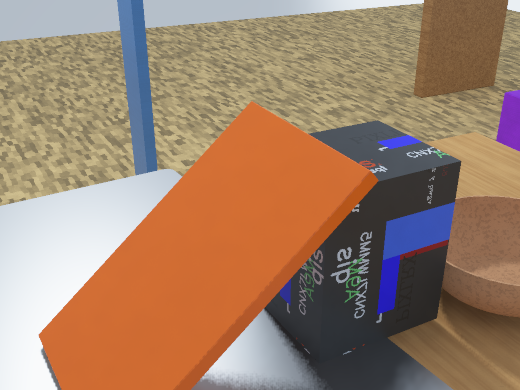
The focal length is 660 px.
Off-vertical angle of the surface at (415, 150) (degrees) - 90°
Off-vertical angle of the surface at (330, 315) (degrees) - 0°
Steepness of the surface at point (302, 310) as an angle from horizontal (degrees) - 90°
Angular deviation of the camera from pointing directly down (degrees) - 64°
